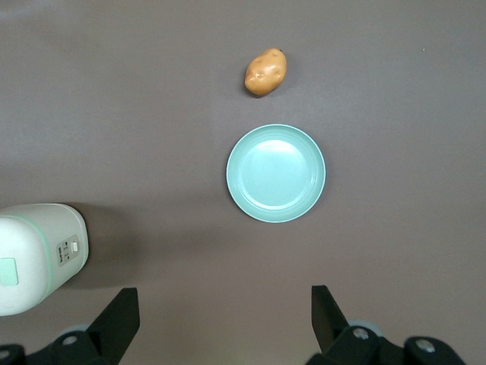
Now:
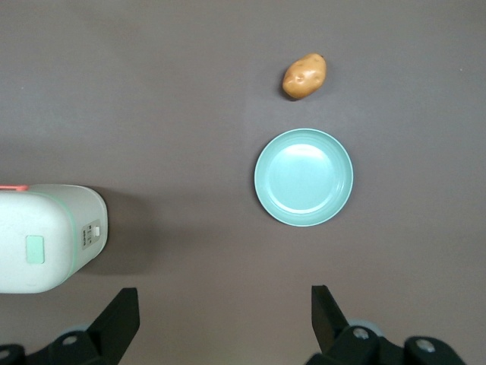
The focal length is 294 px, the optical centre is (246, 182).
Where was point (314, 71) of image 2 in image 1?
[274, 66]
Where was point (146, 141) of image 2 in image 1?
[117, 153]
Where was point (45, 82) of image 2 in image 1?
[11, 104]
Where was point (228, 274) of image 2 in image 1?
[212, 276]
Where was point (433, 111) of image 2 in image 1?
[401, 94]
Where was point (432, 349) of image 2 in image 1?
on the gripper
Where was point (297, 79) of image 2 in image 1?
[257, 76]
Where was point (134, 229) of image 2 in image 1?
[115, 240]
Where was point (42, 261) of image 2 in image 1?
[16, 283]
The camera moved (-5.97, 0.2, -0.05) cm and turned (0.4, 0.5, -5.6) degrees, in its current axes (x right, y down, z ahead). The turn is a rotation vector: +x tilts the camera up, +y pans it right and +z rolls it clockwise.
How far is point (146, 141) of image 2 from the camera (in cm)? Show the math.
Same point in image 1: (117, 153)
Lens distortion: small
With the camera's turn undone = (117, 153) rotated by (-0.4, -0.5, 5.6) degrees = (117, 142)
Disparity in x = 117 − 146 = -29 px
Pixels from centre = 117 − 246 = -129 px
Depth = (focal length × move right − pixels from centre × move ahead) ÷ disparity = (294 × (-5.97) − (-129) × (-0.05)) ÷ (-29) = (-1755.18 − 6.45) ÷ (-29) = -1761.63 ÷ (-29) = 60.7 cm
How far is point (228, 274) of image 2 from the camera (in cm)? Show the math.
Same point in image 1: (212, 276)
Lens distortion: small
With the camera's turn undone = (212, 276) rotated by (-0.4, -0.5, 5.6) degrees = (200, 274)
Disparity in x = 200 − 228 = -28 px
Pixels from centre = 200 − 246 = -46 px
Depth = (focal length × move right − pixels from centre × move ahead) ÷ disparity = (294 × (-5.97) − (-46) × (-0.05)) ÷ (-28) = (-1755.18 − 2.3) ÷ (-28) = -1757.48 ÷ (-28) = 62.8 cm
